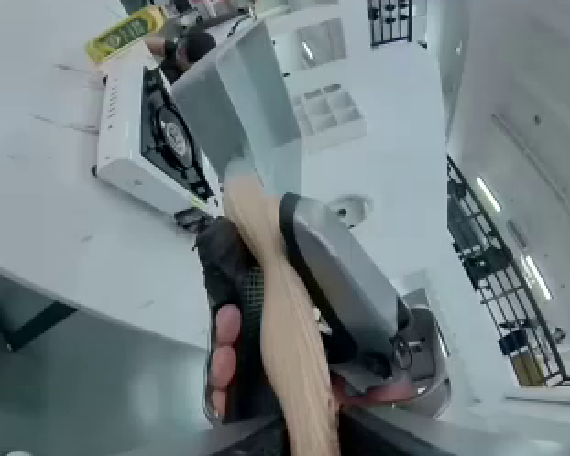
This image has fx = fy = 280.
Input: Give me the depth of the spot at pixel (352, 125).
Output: Somewhere near 3.3 metres.
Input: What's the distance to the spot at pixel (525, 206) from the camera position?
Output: 4.5 metres from the camera.
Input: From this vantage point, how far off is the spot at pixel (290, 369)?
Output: Depth: 0.1 metres.
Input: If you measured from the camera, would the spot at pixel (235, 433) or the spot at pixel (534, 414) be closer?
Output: I'd say the spot at pixel (235, 433).
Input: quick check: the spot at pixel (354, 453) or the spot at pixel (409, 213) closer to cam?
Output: the spot at pixel (354, 453)
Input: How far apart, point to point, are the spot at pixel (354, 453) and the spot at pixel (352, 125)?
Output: It's about 3.5 metres.
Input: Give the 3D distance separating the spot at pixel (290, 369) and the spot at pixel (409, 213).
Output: I get 3.0 metres.
